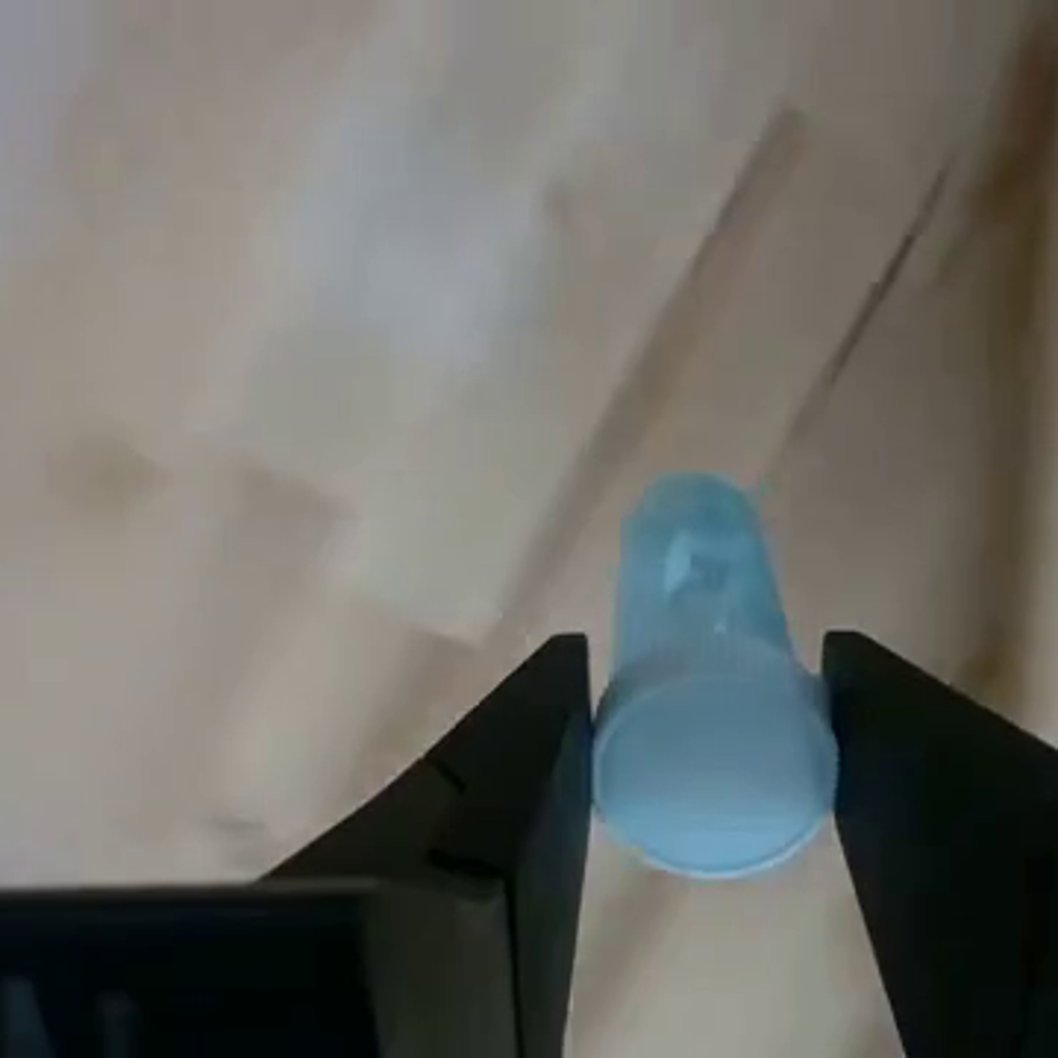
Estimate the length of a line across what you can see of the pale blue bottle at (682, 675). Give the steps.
Real span ≈ 2.1 cm
Endpoints: (609, 675), (818, 675)
Apparent span = 818 − 609 = 209 px
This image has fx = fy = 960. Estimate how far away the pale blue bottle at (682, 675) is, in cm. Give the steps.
Depth = focal length × real span ÷ apparent span = 960 × 2.1 ÷ 209 = 9.6 cm
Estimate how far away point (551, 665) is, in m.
0.096
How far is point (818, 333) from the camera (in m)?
0.239
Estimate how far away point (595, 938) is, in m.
0.271
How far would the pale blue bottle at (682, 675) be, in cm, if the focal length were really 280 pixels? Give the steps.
Depth = focal length × real span ÷ apparent span = 280 × 2.1 ÷ 209 = 2.8 cm
